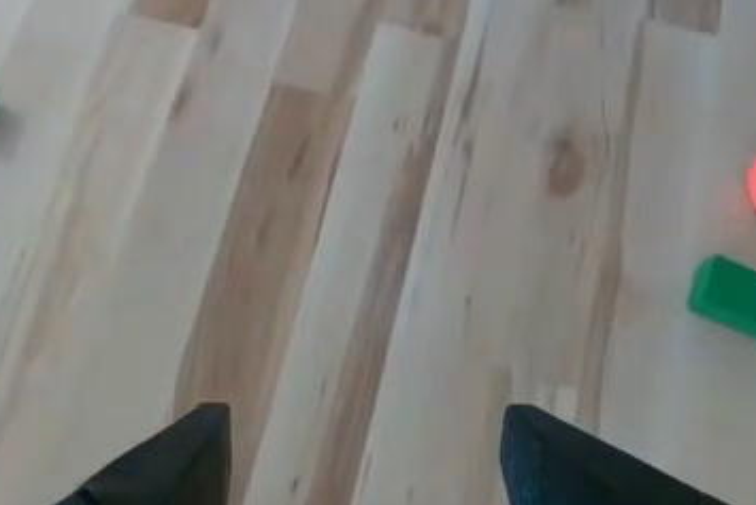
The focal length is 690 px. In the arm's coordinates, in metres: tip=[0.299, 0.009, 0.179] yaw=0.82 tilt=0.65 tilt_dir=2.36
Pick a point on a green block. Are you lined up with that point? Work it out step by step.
Green block: at (744, 299)
Going straight down, the gripper lands at: (331, 500)
Error right in the image ~ 0.190 m
Error up in the image ~ 0.088 m
Image right, in the arm's axes = (cos(yaw), sin(yaw)) = (cos(0.82), sin(0.82)) = (0.682, 0.731)
Image up, in the arm's axes = (-sin(yaw), cos(yaw)) = (-0.731, 0.682)
Move = error right * image right + error up * image up = 0.190 * (0.682, 0.731) + 0.088 * (-0.731, 0.682) = (0.065, 0.199) m
New position = tip + move = (0.299, 0.009) + (0.065, 0.199) = (0.364, 0.208) m
Length of the move = sqrt(0.065**2 + 0.199**2) = 0.209 m
Lined up (within 0.02 m)? 0.209 >= 0.02, so no
